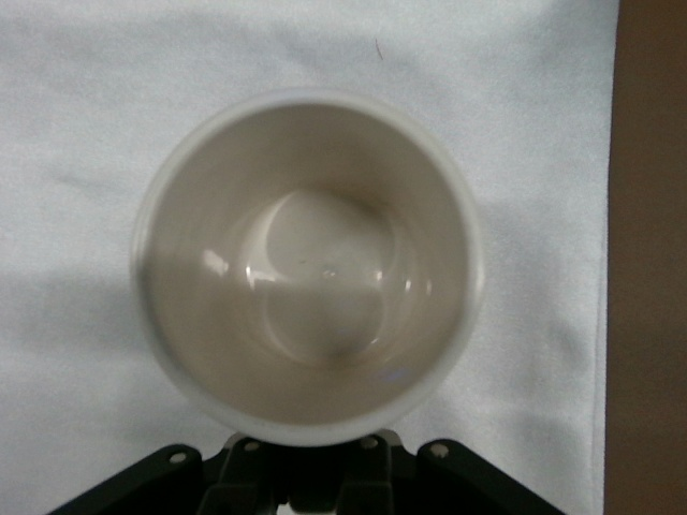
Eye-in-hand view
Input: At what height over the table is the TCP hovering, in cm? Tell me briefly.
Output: The tool tip's height over the table is 2.3 centimetres.
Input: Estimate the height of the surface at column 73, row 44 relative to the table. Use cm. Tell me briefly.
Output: Relative to the table, the height of the surface at column 73, row 44 is 0.0 centimetres.
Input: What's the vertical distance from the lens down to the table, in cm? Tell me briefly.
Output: The lens's height over the table is 19.2 centimetres.
